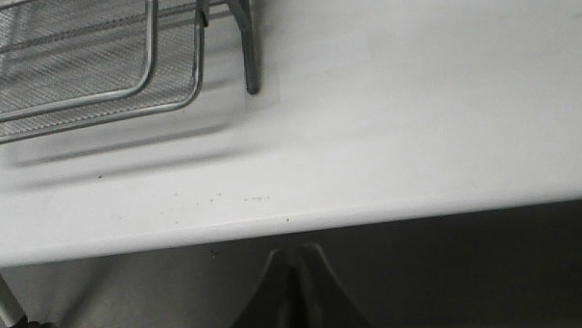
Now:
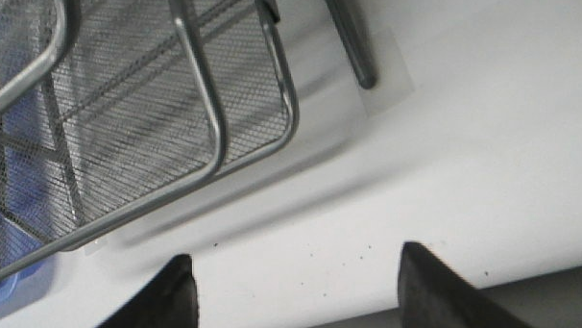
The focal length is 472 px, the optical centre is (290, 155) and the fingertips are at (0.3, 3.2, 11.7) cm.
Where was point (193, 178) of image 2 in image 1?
[113, 94]
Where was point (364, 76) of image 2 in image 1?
[251, 85]
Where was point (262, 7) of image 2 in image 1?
[199, 14]
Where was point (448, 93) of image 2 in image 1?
[299, 110]
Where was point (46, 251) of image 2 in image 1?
out of view
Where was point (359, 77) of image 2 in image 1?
[247, 85]
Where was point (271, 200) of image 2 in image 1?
[157, 152]
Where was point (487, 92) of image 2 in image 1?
[321, 115]
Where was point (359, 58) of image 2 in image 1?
[251, 73]
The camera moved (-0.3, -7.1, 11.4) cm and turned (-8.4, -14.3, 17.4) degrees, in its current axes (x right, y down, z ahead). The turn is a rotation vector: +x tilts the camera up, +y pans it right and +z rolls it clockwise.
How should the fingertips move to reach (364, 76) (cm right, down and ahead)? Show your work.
Same point in image 1: (251, 85)
Lens distortion: small
Without the rotation = (251, 85) rotated by (8.4, 14.3, -17.4) degrees = (338, 10)
Disparity in y = 10 - 76 = -66 px
Pixels from centre = 10 - 155 = -145 px
Depth = (focal length * move down - pixels from centre * move ahead) / disparity = (472 * (-7.1) - (-145) * 11.4) / (-66) = (-3351.2 - (-1653)) / (-66) = -1698.2 / (-66) = 25.7 cm
Right of the camera = (x - centre x) * depth / focal length = (364 - 290) * 25.7 / 472 = 4.0 cm
Down from the camera = (y - centre y) * depth / focal length = (76 - 155) * 25.7 / 472 = -4.3 cm
Offset = (right, down, depth) - fingertips = (4.0, -4.3, 25.7) - (0.3, 3.2, 11.7) = (3.7, -7.5, 14.0) cm
Between the fingers? no
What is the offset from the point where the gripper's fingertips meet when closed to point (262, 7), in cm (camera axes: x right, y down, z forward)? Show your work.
Same point in image 1: (199, 14)
Lens distortion: small
Without the rotation = (199, 14) rotated by (8.4, 14.3, -17.4) degrees = (265, -42)
Disparity in y = -42 - 7 = -49 px
Pixels from centre = -42 - 155 = -197 px
Depth = (focal length * move down - pixels from centre * move ahead) / disparity = (472 * (-7.1) - (-197) * 11.4) / (-49) = (-3351.2 - (-2245.8)) / (-49) = -1105.4 / (-49) = 22.6 cm
Right of the camera = (x - centre x) * depth / focal length = (262 - 290) * 22.6 / 472 = -1.3 cm
Down from the camera = (y - centre y) * depth / focal length = (7 - 155) * 22.6 / 472 = -7.1 cm
Offset = (right, down, depth) - fingertips = (-1.3, -7.1, 22.6) - (0.3, 3.2, 11.7) = (-1.6, -10.3, 10.9) cm
Between the fingers? no
